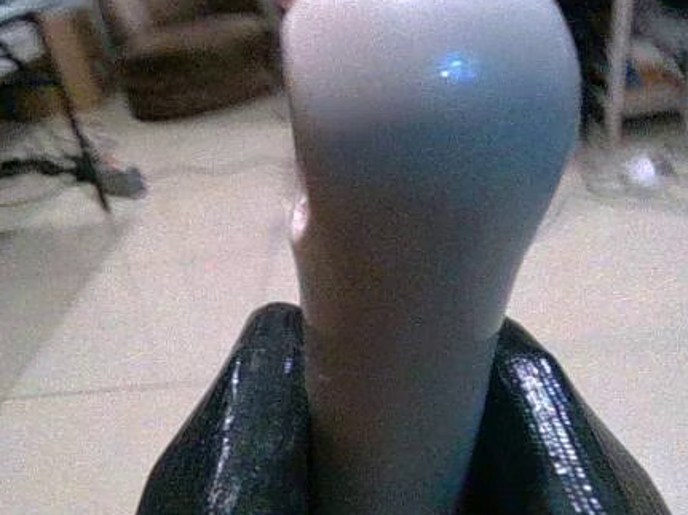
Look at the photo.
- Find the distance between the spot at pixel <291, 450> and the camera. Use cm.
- 6cm
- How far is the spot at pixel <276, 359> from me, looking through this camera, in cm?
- 7cm
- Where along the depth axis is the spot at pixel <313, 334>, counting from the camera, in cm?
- 6cm
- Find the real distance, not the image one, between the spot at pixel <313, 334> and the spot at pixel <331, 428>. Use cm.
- 1cm
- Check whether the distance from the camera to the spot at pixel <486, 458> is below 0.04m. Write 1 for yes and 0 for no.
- 0
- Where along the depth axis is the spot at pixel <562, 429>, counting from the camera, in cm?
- 6cm
